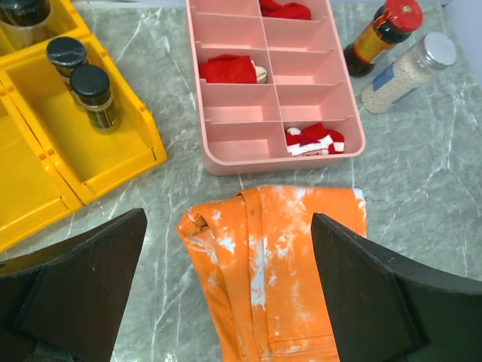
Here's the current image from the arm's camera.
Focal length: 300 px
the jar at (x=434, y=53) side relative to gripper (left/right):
right
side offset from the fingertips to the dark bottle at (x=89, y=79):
left 16.5 centimeters
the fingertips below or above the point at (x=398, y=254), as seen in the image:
above
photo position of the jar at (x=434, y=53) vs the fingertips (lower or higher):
higher
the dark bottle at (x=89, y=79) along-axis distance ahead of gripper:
21.2 centimeters
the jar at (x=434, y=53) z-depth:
41.5 centimeters
